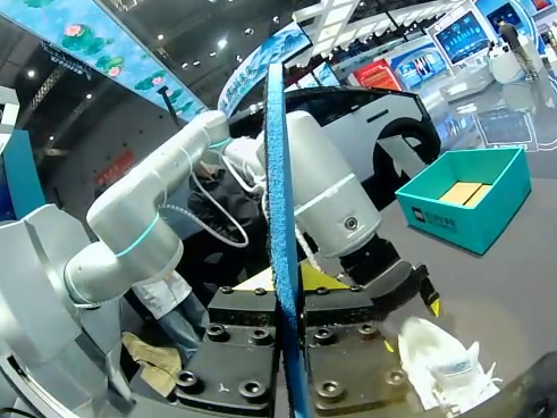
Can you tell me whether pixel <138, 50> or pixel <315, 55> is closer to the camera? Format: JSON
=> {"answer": "pixel <138, 50>"}
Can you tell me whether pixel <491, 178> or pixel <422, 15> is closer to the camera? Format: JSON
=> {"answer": "pixel <491, 178>"}
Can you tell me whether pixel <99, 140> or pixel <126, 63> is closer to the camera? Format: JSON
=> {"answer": "pixel <126, 63>"}
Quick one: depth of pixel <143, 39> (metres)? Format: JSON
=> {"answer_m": 4.30}
